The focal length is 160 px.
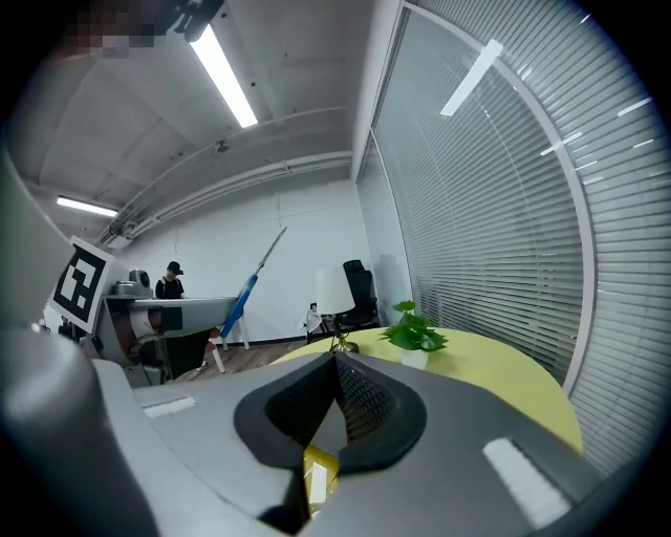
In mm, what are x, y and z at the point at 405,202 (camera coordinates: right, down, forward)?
(505, -492, 1044)

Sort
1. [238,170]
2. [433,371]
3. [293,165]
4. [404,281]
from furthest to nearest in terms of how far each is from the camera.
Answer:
[238,170] → [293,165] → [404,281] → [433,371]

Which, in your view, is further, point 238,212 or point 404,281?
point 238,212

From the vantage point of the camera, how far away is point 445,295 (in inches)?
31.35

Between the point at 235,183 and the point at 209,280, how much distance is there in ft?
5.940

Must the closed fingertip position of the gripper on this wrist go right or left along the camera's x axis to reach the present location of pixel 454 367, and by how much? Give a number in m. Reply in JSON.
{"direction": "right", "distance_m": 0.379}

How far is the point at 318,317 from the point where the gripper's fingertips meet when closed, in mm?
1963

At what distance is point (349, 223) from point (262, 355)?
244.0 centimetres

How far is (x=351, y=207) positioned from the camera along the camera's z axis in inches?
96.44

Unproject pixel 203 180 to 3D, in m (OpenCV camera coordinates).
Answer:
(-2.395, -1.633, 2.151)

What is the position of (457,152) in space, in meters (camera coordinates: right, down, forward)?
(0.519, -0.503, 0.479)

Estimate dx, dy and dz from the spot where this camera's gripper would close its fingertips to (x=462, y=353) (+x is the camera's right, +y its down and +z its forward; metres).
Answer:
(0.452, 0.239, 0.321)

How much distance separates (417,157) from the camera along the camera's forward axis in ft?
2.469

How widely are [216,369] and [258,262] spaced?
1785 mm

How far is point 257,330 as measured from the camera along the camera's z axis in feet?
8.132

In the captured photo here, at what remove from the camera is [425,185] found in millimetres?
775

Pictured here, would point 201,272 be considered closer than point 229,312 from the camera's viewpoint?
No

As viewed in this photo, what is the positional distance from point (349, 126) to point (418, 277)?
2142mm

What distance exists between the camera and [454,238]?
65.6cm

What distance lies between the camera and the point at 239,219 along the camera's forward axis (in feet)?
8.229

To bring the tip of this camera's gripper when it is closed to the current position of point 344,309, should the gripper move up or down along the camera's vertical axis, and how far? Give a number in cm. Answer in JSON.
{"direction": "down", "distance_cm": 9.2}

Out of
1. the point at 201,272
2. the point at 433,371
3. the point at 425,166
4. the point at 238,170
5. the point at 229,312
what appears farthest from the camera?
the point at 201,272

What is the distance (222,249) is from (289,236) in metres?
1.316

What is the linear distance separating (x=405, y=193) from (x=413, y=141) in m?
0.358

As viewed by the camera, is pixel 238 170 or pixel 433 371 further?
pixel 238 170

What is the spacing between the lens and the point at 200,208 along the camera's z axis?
2.512 meters

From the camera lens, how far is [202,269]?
8.226ft
